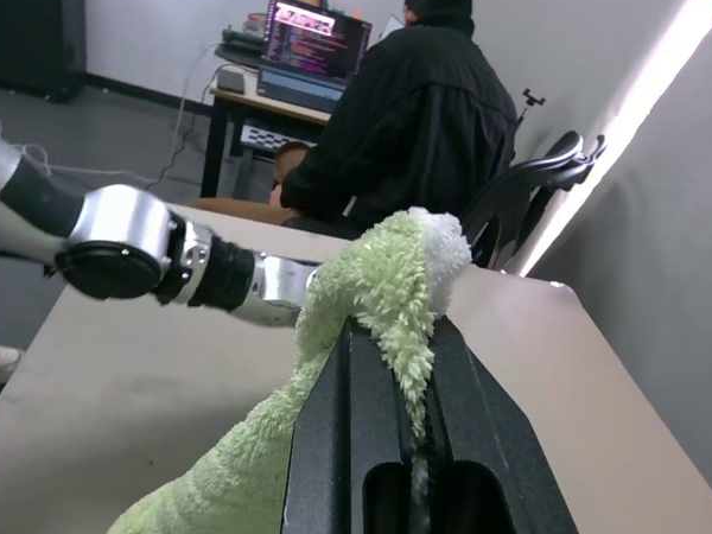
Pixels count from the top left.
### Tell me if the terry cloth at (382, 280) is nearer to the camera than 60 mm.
Nope

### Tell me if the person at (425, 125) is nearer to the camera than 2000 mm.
Yep

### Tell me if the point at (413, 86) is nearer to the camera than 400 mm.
Nope

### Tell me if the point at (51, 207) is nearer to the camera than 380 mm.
Yep

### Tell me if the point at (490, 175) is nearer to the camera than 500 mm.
Nope

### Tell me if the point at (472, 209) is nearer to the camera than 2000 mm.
Yep

